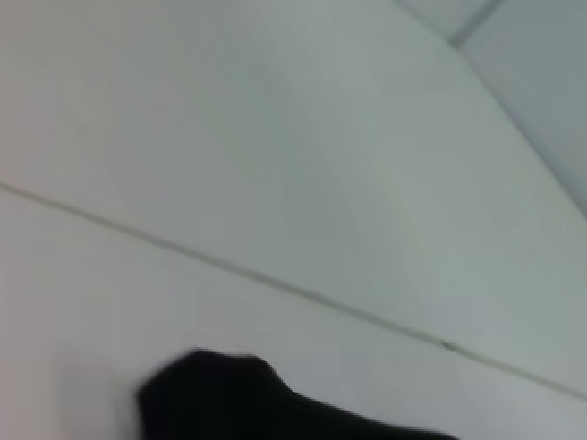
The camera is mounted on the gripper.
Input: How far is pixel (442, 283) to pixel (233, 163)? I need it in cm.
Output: roughly 15.3 centimetres
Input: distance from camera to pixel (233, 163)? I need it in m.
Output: roughly 0.525 metres
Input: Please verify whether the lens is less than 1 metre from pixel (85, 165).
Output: yes
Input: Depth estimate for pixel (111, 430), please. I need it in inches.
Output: roughly 12.7 inches
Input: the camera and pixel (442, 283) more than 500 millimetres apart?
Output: yes
